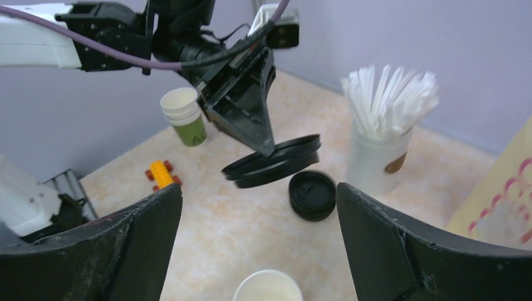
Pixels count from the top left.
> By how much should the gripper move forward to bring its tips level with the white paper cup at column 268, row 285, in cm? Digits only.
1.9
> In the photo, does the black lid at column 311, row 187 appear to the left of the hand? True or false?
false
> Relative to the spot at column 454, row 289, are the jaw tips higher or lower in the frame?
higher
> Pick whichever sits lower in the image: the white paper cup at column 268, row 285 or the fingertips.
the white paper cup at column 268, row 285
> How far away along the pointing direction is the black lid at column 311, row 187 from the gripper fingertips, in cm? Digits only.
20.9
